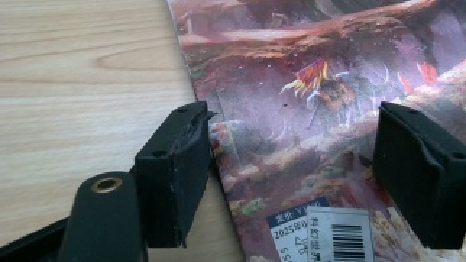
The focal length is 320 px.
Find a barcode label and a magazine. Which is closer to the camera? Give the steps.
Barcode label: pixel (340, 252), depth ≈ 9.0 cm
Magazine: pixel (332, 23), depth ≈ 13.8 cm
Compare the depths: 9.0 < 13.8
Answer: barcode label
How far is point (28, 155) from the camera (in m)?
0.115
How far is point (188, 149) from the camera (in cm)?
7.7
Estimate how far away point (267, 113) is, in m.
0.108
